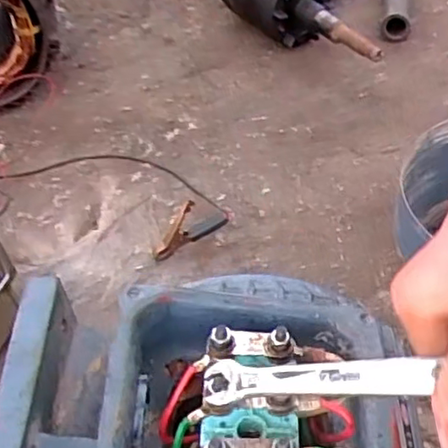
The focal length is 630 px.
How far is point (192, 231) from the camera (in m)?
0.61
